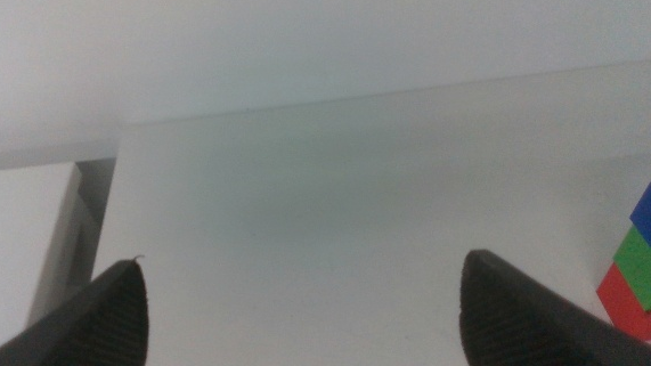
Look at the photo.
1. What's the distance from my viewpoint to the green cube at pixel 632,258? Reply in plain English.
The depth of the green cube at pixel 632,258 is 41.0 centimeters.
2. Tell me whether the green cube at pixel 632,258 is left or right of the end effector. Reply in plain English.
To center on the green cube at pixel 632,258, the arm must translate right.
